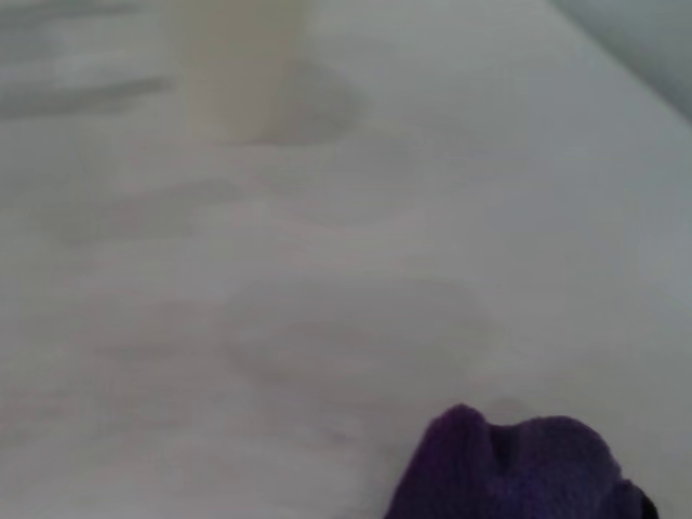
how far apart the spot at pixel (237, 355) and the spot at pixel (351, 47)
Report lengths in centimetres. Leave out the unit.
22.0

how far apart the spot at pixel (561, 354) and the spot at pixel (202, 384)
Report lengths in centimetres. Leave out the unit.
13.9

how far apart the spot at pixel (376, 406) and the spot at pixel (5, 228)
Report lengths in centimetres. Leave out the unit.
16.3

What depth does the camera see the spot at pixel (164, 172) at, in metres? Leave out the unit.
0.297

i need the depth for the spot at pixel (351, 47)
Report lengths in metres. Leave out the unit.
0.385

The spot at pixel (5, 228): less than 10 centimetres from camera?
No.

